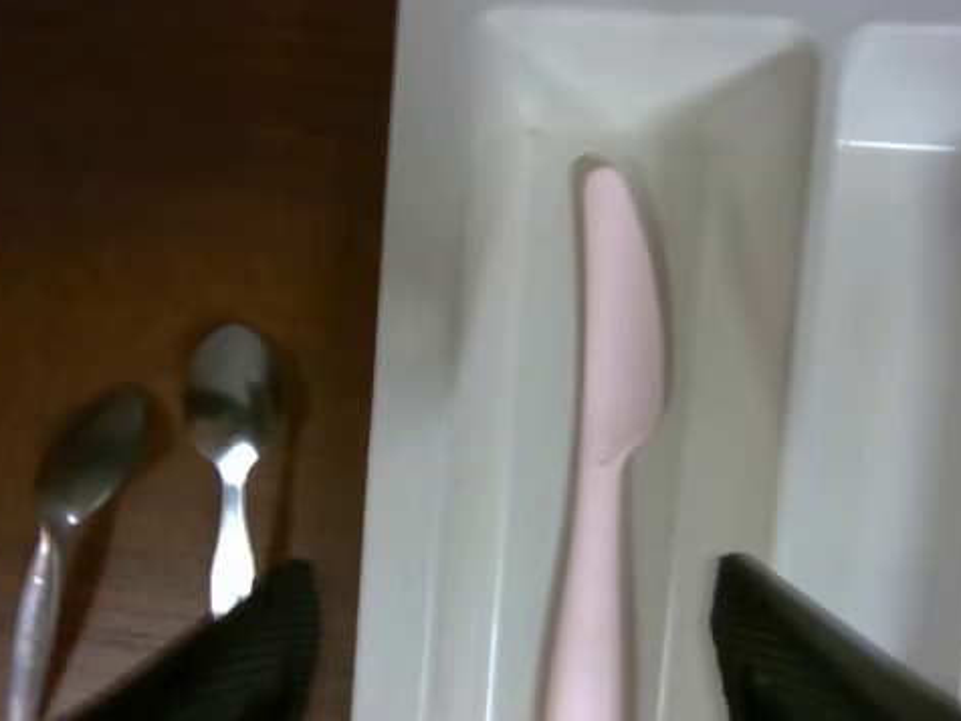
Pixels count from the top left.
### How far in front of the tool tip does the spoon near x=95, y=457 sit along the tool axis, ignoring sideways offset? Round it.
4 inches

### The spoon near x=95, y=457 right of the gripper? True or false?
false

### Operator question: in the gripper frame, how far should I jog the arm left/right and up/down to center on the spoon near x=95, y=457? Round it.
5 inches left / 2 inches down

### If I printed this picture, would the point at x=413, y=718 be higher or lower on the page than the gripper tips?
lower

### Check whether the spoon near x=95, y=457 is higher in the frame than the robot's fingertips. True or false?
true

